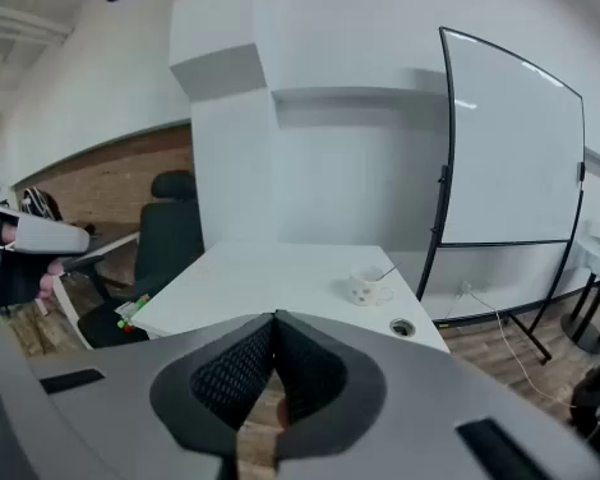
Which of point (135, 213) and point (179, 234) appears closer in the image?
point (179, 234)

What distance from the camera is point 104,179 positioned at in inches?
41.26

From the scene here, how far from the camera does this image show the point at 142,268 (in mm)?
938

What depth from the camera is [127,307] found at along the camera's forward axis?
768 mm

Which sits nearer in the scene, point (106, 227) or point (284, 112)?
point (284, 112)

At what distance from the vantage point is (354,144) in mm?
875

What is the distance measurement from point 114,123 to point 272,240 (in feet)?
4.244

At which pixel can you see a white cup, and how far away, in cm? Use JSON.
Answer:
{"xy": [367, 289], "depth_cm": 49.2}

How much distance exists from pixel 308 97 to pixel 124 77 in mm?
1185

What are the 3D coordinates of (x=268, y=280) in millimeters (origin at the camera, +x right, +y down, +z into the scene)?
(-102, 135, 634)

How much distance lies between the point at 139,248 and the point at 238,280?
0.838m

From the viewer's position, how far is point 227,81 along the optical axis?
606 millimetres

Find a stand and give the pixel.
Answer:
(513, 156)

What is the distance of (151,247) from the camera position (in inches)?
37.48

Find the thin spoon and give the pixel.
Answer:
(386, 270)

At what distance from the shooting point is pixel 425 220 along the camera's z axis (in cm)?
99.0

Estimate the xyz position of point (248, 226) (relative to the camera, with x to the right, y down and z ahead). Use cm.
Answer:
(-24.6, -6.2, 89.7)

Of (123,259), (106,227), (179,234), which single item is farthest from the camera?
(123,259)

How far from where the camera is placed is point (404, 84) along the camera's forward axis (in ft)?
2.055

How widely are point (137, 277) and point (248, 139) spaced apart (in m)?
1.038

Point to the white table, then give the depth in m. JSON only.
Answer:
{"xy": [244, 278], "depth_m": 0.633}
